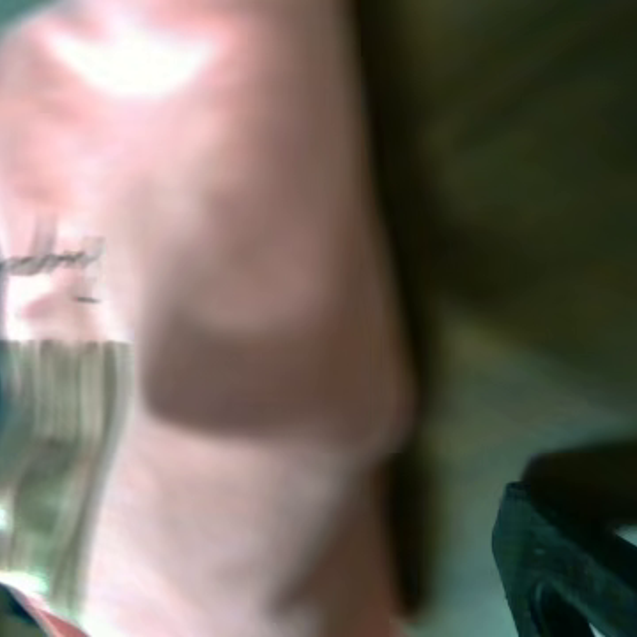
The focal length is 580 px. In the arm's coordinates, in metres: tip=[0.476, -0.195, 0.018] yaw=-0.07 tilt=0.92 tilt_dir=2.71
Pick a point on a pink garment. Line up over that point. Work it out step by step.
Pink garment: at (167, 147)
Spot straight below the gripper: (290, 507)
Gap right in the image ~ -0.038 m
Gap up in the image ~ 0.066 m
Image right, in the arm's axes = (cos(yaw), sin(yaw)) = (cos(-0.07), sin(-0.07)) = (0.998, -0.070)
Image up, in the arm's axes = (-sin(yaw), cos(yaw)) = (0.070, 0.998)
Move = gap right * image right + gap up * image up = -0.038 * (0.998, -0.070) + 0.066 * (0.070, 0.998) = (-0.033, 0.069) m
New position = tip + move = (0.476, -0.195) + (-0.033, 0.069) = (0.443, -0.126) m
Distance to move = sqrt((-0.033)**2 + 0.069**2) = 0.076 m
Lined up before the move (within 0.02 m)? 0.076 >= 0.02, so no
